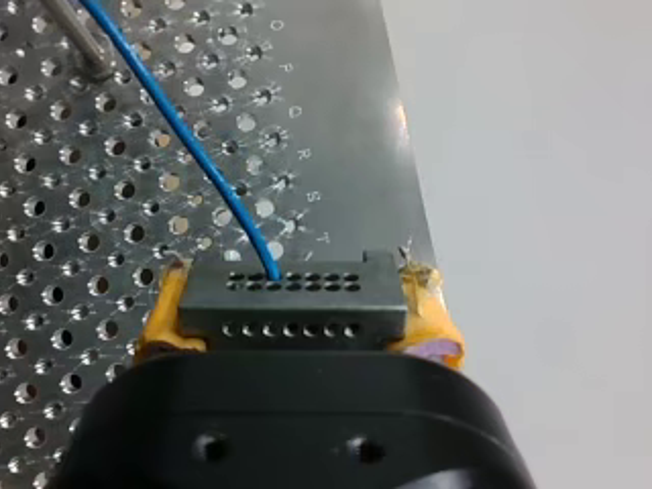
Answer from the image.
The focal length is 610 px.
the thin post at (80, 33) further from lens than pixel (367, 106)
No
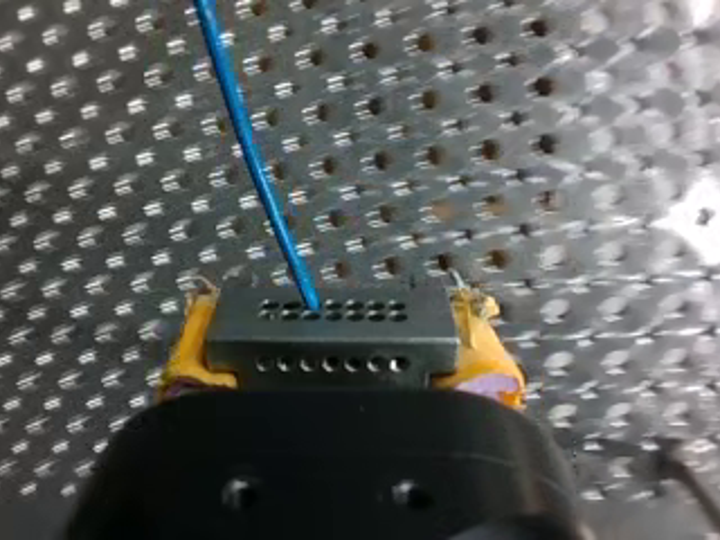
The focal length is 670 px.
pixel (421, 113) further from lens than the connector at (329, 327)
Yes
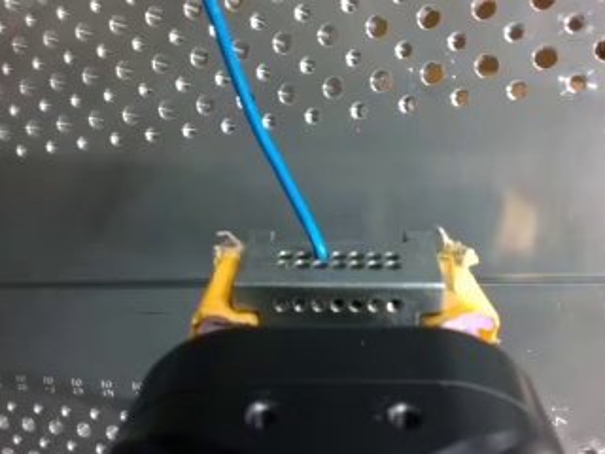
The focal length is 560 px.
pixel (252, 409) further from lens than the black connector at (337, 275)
No
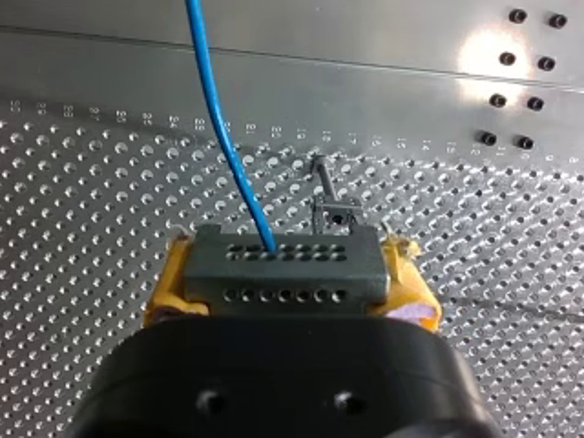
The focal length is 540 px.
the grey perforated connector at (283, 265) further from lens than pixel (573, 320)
No
